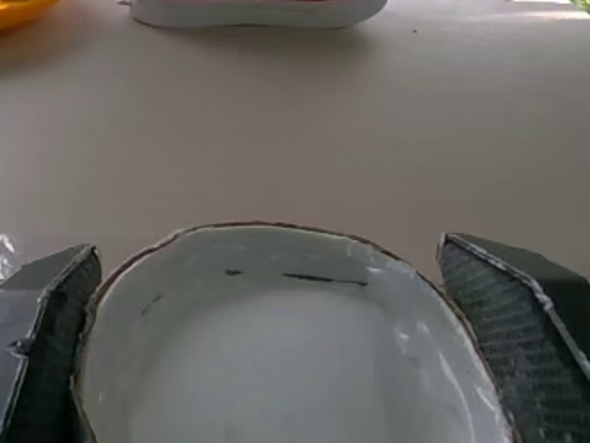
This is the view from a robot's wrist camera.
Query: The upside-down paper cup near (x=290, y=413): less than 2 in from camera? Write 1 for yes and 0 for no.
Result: 0
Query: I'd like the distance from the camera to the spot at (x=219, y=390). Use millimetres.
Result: 79 mm
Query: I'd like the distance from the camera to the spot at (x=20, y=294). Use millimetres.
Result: 77 mm
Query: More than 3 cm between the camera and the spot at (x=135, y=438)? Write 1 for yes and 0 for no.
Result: 1
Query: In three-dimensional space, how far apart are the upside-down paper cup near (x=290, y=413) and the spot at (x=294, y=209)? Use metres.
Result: 0.183 m
